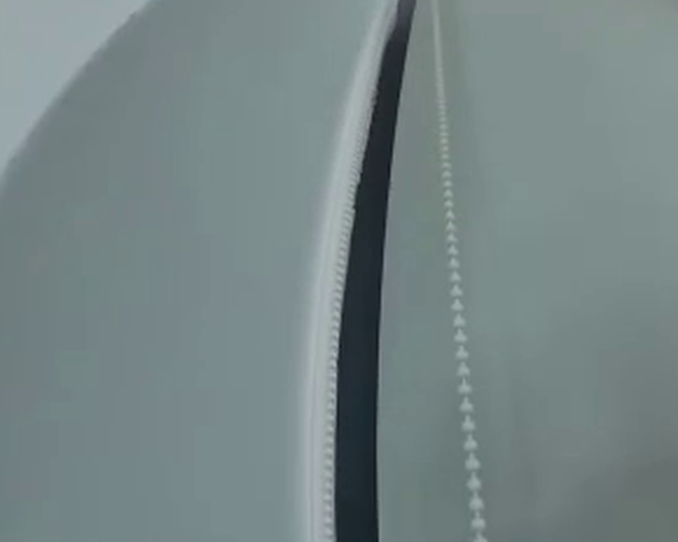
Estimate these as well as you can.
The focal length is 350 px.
**What distance is the spot at (433, 279) from the camera at? Answer in mm.**
Approx. 227 millimeters.

**What distance is the spot at (414, 178) from the camera at? Answer in mm.**
Approx. 279 millimeters.

**What distance is the spot at (464, 131) from the camera at? Answer in mm.**
Approx. 297 millimeters.

**What distance is the spot at (405, 197) from the camera at? Answer in mm.**
Approx. 271 millimeters.

**What distance is the spot at (543, 538) from the camera at? Answer in mm.**
Approx. 125 millimeters.

**What distance is the spot at (466, 202) from the camera at? Answer in mm.**
Approx. 255 millimeters.

